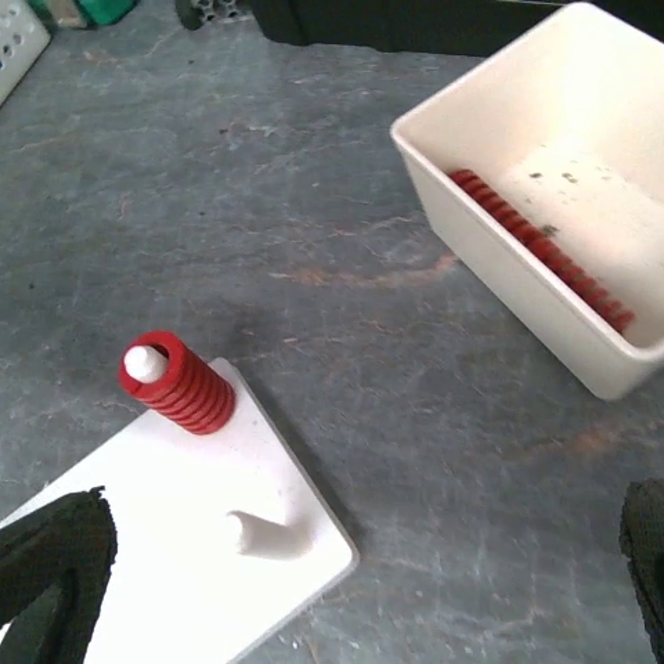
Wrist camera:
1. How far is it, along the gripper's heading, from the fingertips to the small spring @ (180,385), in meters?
0.110 meters along the approach axis.
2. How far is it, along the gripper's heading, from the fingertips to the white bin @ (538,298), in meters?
0.121 meters along the approach axis.
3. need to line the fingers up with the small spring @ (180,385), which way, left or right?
Looks like left.
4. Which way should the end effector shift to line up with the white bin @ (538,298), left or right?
It's right for the white bin @ (538,298).
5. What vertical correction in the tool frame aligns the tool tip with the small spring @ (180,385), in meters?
The gripper should go 0.044 meters down.
